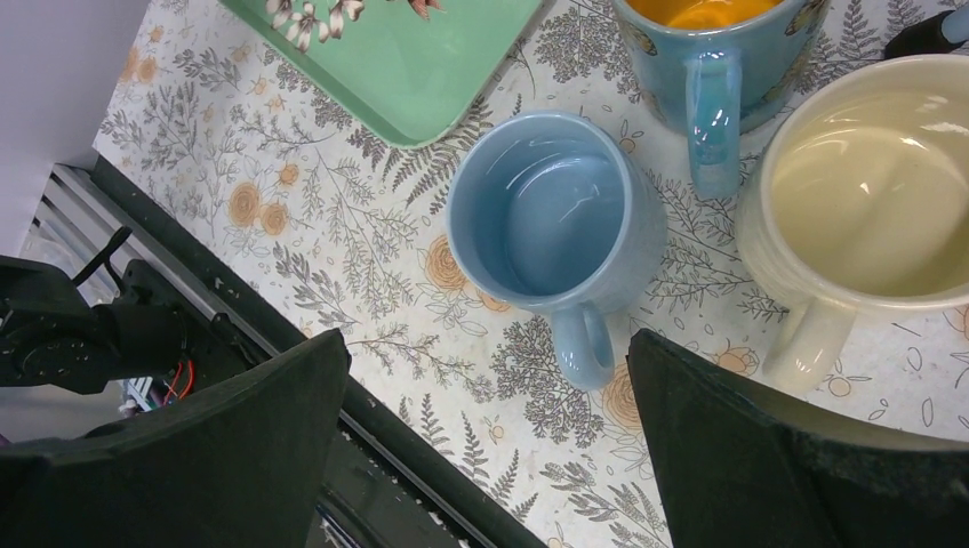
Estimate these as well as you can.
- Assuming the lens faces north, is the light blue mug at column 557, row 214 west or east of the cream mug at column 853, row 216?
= west
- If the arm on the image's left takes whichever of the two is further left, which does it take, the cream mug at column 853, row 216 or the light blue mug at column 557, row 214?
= the light blue mug
